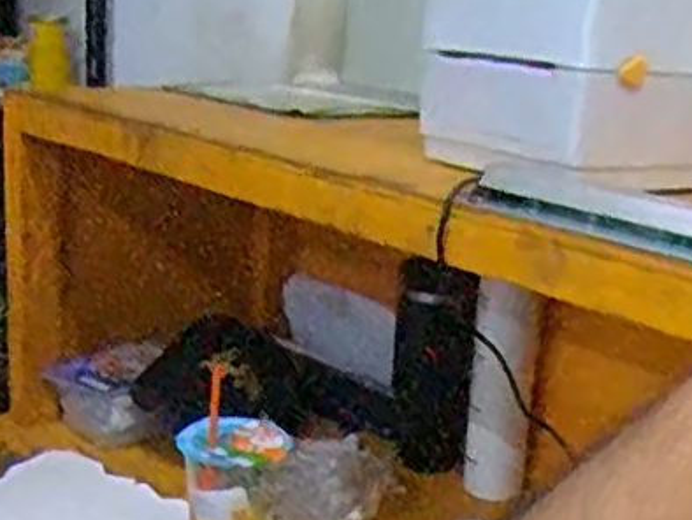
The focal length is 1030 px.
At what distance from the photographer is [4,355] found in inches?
46.86

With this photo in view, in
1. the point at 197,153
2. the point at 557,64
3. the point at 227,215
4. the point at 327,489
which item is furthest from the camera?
the point at 227,215

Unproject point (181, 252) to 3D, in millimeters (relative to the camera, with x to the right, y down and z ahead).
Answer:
(-214, -10, 1335)

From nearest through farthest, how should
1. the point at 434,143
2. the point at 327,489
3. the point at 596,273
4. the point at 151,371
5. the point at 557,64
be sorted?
the point at 596,273, the point at 557,64, the point at 434,143, the point at 327,489, the point at 151,371

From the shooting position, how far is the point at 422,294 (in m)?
1.07

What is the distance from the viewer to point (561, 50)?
0.67 m

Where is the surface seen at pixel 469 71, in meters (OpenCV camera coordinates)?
(0.087, -0.133, 0.739)

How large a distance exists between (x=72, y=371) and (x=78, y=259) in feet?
0.45

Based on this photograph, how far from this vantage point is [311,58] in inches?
56.03

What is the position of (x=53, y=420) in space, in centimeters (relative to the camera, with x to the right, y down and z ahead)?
(-36.3, 19.9, 125.8)

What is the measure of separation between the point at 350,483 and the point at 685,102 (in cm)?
52.0

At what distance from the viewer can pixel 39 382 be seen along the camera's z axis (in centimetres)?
125.2

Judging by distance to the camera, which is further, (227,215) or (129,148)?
(227,215)

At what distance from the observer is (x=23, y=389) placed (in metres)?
1.23

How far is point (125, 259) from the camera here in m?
1.29

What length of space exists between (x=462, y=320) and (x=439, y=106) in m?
0.35

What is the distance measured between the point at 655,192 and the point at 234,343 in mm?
610

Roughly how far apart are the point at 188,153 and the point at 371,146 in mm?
236

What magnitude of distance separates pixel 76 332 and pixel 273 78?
1.520 feet

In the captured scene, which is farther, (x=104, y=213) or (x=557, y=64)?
(x=104, y=213)

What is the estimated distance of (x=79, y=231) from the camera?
122.9 centimetres

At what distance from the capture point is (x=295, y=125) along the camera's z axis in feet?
3.52

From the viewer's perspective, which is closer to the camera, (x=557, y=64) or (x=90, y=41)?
(x=557, y=64)
